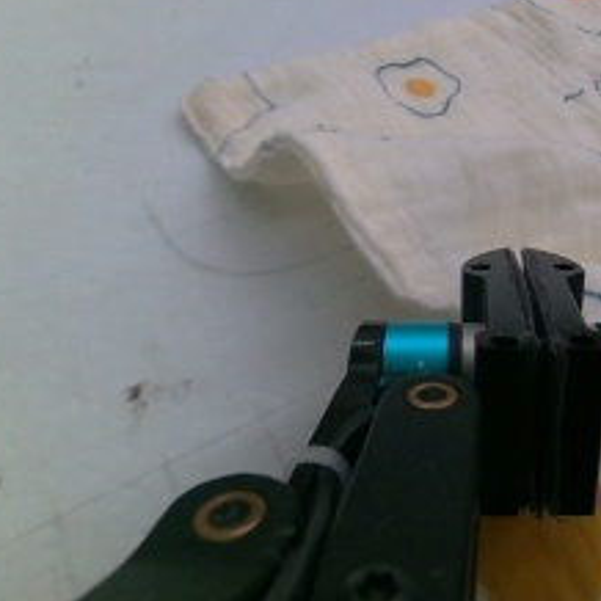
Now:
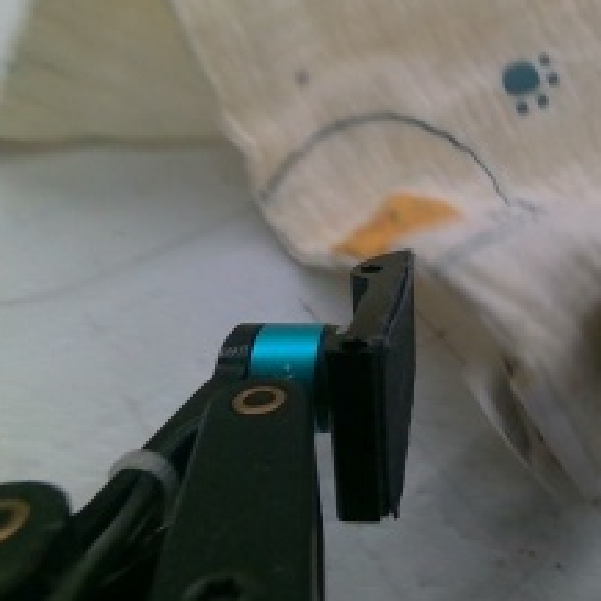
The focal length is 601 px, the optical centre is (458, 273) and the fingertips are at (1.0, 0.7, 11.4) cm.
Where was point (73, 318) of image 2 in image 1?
[294, 292]
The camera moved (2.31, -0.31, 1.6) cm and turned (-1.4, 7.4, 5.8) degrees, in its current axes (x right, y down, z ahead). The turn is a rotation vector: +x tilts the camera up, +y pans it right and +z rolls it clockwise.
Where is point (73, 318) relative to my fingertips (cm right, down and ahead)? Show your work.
In image 1: (294, 292)
Lens distortion: small
With the camera's turn undone = (294, 292) rotated by (1.4, -7.4, -5.8) degrees = (210, 299)
Disparity in x = 210 - 73 = 137 px
Pixels from centre = 210 - 458 = -248 px
Depth = (focal length · move right - pixels from centre · move ahead) / disparity = (601 · 2.31 - (-248) · 1.6) / 137 = (1388.31 - (-396.8)) / 137 = 1785.11 / 137 = 13.0 cm
Right of the camera = (x - centre x) · depth / focal length = (73 - 458) · 13.0 / 601 = -8.3 cm
Down from the camera = (y - centre y) · depth / focal length = (318 - 273) · 13.0 / 601 = 1.0 cm
Offset = (right, down, depth) - fingertips = (-8.3, 1.0, 13.0) - (1.0, 0.7, 11.4) = (-9.3, 0.3, 1.6) cm
Between the fingers? no
